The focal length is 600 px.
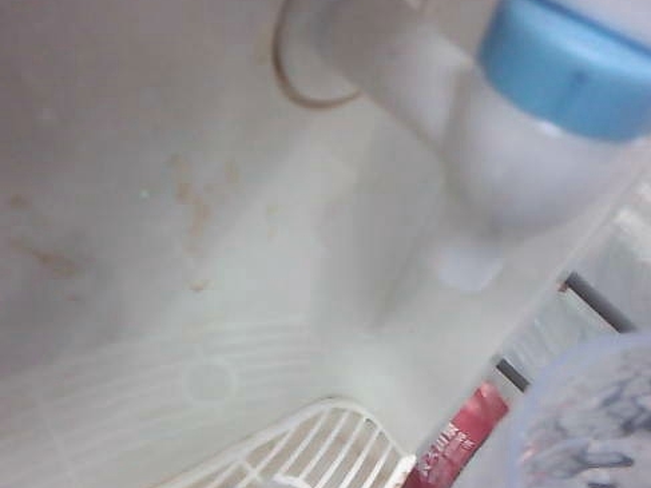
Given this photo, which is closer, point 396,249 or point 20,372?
point 20,372

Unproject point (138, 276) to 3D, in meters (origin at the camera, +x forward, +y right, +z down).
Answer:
(0.119, -0.037, 0.006)

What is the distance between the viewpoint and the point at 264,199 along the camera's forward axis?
12.7cm

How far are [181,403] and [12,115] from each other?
10.8 cm

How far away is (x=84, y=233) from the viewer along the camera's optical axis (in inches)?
4.05

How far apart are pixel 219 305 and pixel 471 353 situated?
94 mm

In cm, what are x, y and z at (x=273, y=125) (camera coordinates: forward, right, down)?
(11.3, -1.0, -2.2)

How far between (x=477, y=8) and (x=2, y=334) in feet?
0.36

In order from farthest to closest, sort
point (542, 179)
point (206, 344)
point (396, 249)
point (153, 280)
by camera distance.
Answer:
1. point (396, 249)
2. point (206, 344)
3. point (153, 280)
4. point (542, 179)

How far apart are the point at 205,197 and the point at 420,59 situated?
1.85 inches

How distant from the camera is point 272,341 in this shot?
17.7cm

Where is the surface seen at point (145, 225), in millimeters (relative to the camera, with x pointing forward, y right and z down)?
(110, -33, -3)

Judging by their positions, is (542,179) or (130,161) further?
(130,161)

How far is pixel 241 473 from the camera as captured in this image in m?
0.22

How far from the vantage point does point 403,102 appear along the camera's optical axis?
9.6 centimetres

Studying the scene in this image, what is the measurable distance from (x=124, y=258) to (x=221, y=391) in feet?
0.26

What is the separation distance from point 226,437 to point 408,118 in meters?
0.15

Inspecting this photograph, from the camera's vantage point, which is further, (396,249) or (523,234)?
(396,249)

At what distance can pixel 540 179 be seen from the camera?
3.07 inches

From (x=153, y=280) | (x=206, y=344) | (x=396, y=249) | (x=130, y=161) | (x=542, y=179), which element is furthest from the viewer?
(x=396, y=249)

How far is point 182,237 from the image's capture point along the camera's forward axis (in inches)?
4.69

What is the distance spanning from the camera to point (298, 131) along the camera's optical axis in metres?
0.12

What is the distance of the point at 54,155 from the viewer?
0.09 meters
